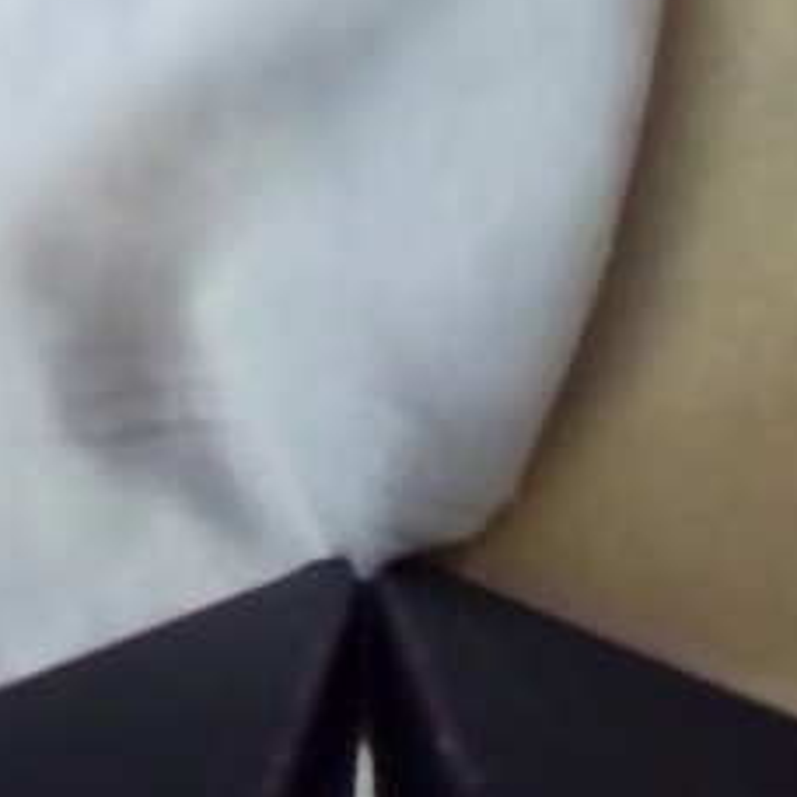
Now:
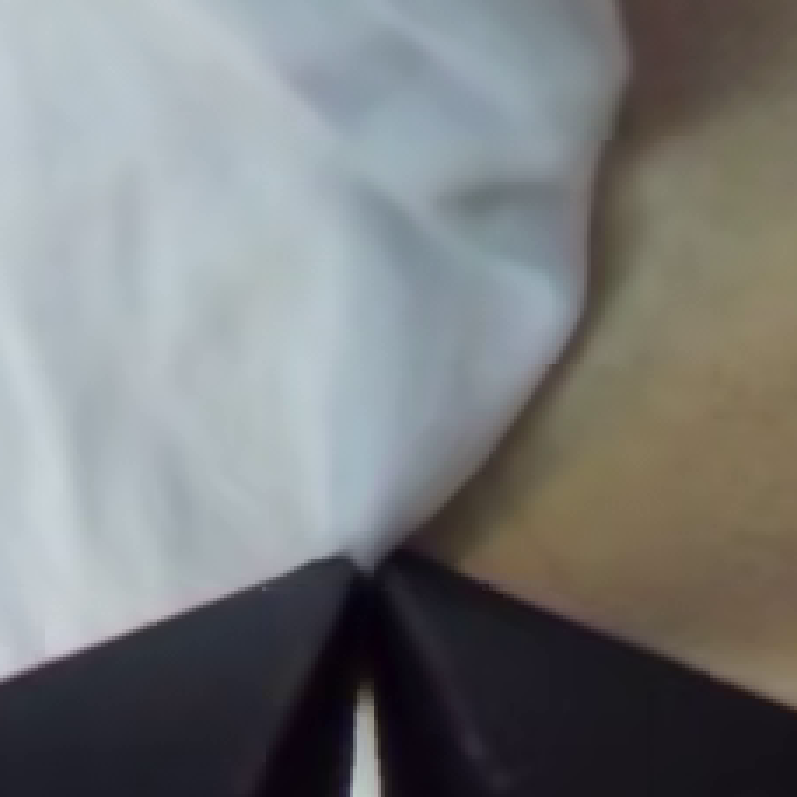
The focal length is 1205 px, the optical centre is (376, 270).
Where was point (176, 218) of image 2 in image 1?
hidden
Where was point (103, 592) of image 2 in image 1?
out of view
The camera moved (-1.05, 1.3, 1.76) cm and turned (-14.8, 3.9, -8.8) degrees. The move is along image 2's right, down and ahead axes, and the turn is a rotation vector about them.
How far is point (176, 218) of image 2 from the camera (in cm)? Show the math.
In image 1: hidden, so can't triangulate
Depth by eye ≈ 10.5 cm
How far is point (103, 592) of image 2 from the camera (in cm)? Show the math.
In image 1: out of view, so can't triangulate
Depth by eye ≈ 11.8 cm
